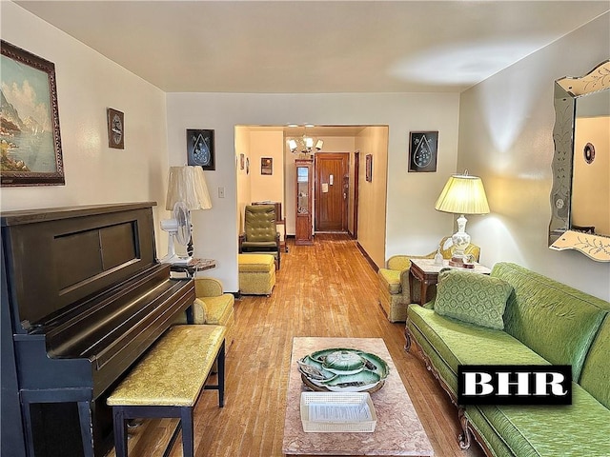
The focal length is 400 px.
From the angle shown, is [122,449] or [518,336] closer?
[122,449]

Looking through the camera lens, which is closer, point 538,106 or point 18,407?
point 18,407

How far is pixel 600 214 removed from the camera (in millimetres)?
2182

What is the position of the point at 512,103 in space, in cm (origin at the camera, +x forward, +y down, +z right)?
(320, -100, 165)

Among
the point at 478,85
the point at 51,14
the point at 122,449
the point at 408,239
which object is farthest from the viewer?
the point at 408,239

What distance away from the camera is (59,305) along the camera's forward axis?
5.50 feet

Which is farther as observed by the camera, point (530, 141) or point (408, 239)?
point (408, 239)

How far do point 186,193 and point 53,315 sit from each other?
2.12 metres

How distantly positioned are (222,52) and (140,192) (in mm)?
1499

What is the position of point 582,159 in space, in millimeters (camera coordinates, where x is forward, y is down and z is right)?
(2301, -396, 1592)

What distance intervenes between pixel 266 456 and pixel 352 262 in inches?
194

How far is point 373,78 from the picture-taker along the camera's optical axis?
3580 mm

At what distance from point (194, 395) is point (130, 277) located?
33.5 inches

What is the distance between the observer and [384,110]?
432 cm

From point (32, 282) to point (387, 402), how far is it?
1.56 metres

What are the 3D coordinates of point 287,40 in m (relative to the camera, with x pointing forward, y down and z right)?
(2.54, -1.19, -0.11)

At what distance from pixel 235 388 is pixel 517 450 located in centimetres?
178

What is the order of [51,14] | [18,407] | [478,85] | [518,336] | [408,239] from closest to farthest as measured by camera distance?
[18,407] < [51,14] < [518,336] < [478,85] < [408,239]

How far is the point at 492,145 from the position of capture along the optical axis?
3570 millimetres

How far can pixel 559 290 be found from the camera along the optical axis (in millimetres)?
2385

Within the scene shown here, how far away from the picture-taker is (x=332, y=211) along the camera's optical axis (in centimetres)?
1018

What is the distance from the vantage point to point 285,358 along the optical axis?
324 cm

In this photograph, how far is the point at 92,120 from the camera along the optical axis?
276 cm
